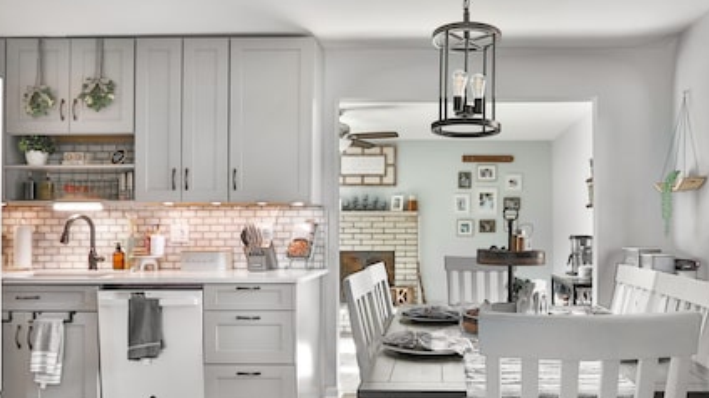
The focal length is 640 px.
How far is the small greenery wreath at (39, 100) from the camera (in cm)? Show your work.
Edges: (39, 83), (39, 118)
Physical size ≈ 22.8 cm
Apparent size = 118 − 83 = 35 px
Depth = focal length × physical size / apparent size = 640 × 22.8 / 35 = 416.9 cm
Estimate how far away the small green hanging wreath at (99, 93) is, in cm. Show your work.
Edges: (78, 95), (116, 95)
Physical size ≈ 25.1 cm
Apparent size = 116 − 78 = 38 px
Depth = focal length × physical size / apparent size = 640 × 25.1 / 38 = 422.7 cm
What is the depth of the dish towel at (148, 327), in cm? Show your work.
Edges: (144, 293), (143, 360)
Physical size ≈ 39.0 cm
Apparent size = √((144 − 143)² + (360 − 293)²) = 67 px
Depth = focal length × physical size / apparent size = 640 × 39.0 / 67 = 372.5 cm
